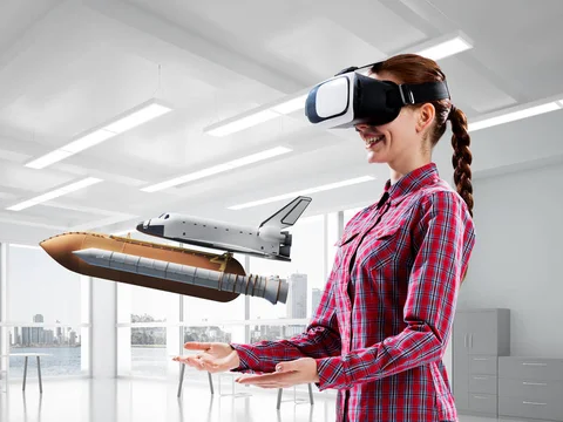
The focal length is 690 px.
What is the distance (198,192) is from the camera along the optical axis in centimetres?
1360

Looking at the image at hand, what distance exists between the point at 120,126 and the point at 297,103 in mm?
2007

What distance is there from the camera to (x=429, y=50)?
5736 mm

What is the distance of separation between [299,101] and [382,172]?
13.2ft

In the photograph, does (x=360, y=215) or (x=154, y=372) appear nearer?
(x=360, y=215)

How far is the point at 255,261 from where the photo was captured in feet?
50.3

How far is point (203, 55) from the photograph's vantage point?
657 centimetres

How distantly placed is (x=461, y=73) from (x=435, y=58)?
171cm

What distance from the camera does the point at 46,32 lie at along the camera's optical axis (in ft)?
19.3

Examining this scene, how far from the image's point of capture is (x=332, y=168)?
11.3 metres

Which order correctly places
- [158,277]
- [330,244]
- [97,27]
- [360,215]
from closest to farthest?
[158,277]
[360,215]
[97,27]
[330,244]

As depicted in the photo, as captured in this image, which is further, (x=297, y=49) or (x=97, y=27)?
(x=297, y=49)

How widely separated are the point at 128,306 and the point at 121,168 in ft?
19.2

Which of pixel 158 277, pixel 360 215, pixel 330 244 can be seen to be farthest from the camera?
pixel 330 244

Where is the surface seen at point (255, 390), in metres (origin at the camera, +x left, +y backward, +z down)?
(0.49, -12.69, 3.32)

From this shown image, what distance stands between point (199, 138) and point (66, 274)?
876cm

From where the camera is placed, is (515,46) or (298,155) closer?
(515,46)

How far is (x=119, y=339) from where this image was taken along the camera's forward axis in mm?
16776

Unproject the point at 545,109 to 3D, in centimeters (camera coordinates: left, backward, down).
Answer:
(-274, -721, -105)

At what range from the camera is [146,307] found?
16.4 metres

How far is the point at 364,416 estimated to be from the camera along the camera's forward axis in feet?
3.31

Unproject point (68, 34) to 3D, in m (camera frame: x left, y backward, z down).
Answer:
(1.86, -5.95, -1.54)

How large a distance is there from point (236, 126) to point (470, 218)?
6.63m
